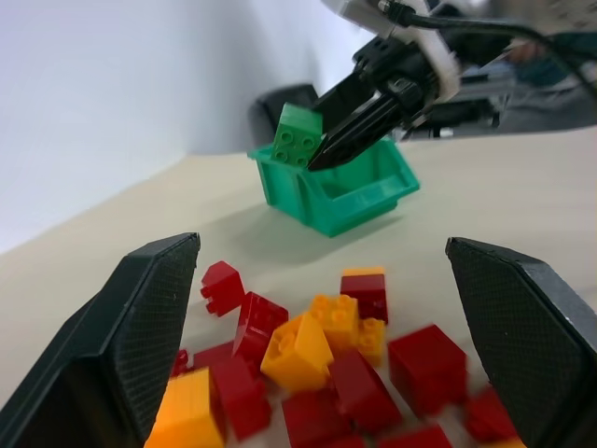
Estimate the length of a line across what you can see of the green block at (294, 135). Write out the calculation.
True span ≈ 3.0 cm
Opposite edges: (277, 130), (320, 143)
Apparent span = √((320 - 277)² + (143 - 130)²) = 45 px
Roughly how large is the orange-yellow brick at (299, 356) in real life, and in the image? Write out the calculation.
True span ≈ 4.1 cm
Opposite edges: (287, 389), (314, 319)
Apparent span = √((314 - 287)² + (389 - 319)²) = 75 px
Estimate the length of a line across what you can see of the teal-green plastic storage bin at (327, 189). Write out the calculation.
True span ≈ 19.5 cm
Opposite edges: (264, 193), (419, 184)
Apparent span = √((419 - 264)² + (193 - 184)²) = 155 px
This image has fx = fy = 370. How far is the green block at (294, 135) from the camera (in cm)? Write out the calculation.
Depth = focal length × true span / apparent span = 370 × 3.0 / 45 = 24.7 cm
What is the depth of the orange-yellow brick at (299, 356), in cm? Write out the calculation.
Depth = focal length × true span / apparent span = 370 × 4.1 / 75 = 20.2 cm
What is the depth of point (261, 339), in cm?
23.0
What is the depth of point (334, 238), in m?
0.402
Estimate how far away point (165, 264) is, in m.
0.077
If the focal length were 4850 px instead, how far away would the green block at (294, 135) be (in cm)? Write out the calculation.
Depth = focal length × true span / apparent span = 4850 × 3.0 / 45 = 323.3 cm
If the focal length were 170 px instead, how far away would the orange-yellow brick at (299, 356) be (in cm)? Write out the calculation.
Depth = focal length × true span / apparent span = 170 × 4.1 / 75 = 9.3 cm
